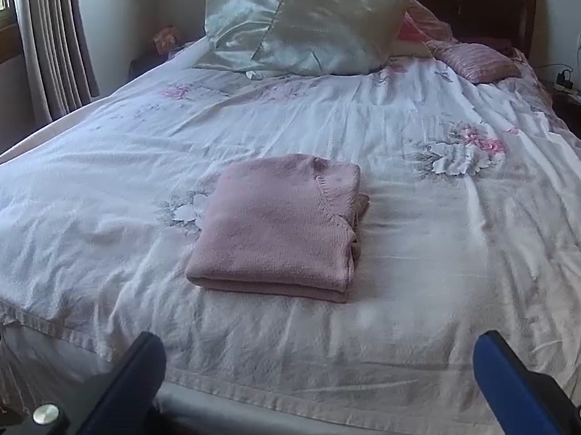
Q1. Measure how far the white floral bedcover @ [533, 259] and the pink knitted garment @ [280, 229] are from each other.
A1. approx. 0.389 m

Q2. What's the depth to the pink knitted garment @ [280, 229]?
A2. approx. 0.504 m

Q3. Could you tell me the width of the pink knitted garment @ [280, 229]?
A3. approx. 0.225 m

Q4. How far off is the white floral bedcover @ [533, 259] from whoever took this picture?
A4. approx. 0.524 m

